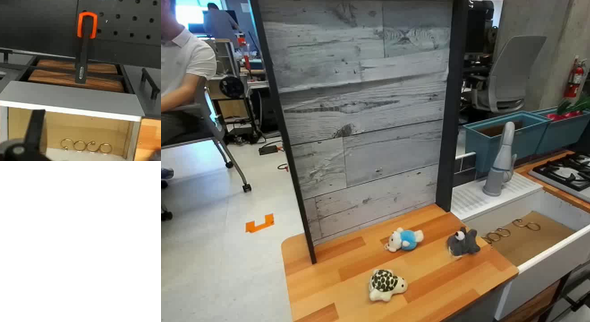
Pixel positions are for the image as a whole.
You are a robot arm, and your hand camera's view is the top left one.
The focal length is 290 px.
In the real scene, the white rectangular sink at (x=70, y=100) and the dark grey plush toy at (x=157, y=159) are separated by 24.5 cm, point to point.
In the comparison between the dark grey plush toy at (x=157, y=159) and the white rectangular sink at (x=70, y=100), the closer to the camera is the dark grey plush toy.
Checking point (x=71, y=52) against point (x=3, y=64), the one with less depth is point (x=71, y=52).
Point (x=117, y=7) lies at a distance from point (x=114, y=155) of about 48.2 cm.
